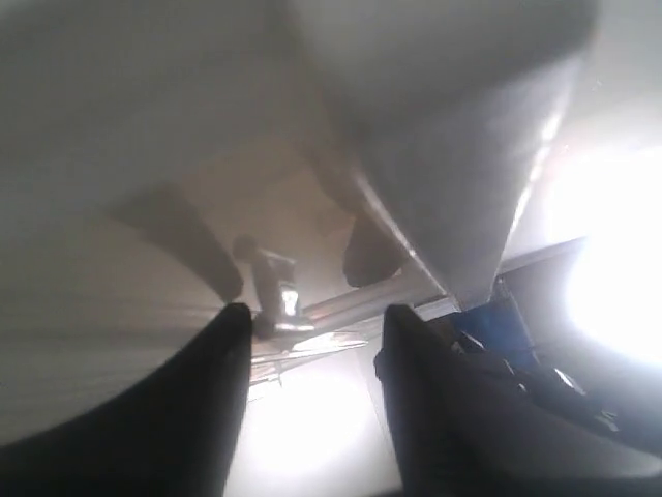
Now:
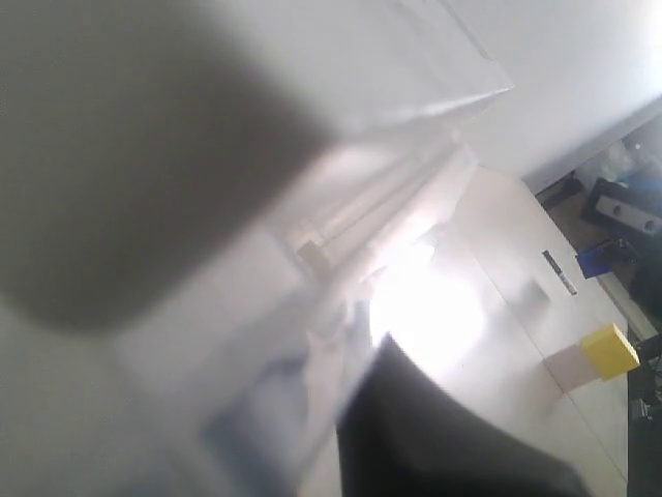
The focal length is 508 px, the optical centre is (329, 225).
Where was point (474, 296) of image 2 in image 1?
[358, 418]
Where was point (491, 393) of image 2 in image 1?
out of view
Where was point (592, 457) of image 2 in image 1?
out of view
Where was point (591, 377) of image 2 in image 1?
out of view
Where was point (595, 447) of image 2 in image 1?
out of view
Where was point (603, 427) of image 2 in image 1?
out of view
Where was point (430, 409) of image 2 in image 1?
on the gripper
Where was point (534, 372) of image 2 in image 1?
out of view
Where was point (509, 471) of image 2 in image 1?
on the gripper
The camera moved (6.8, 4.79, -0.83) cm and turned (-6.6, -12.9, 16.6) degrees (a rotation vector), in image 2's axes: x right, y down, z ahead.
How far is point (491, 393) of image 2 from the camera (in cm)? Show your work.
Match in image 1: out of view, so can't triangulate
Depth ≈ 61.7 cm
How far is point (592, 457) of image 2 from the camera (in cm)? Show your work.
Match in image 1: out of view, so can't triangulate
Depth ≈ 73.4 cm
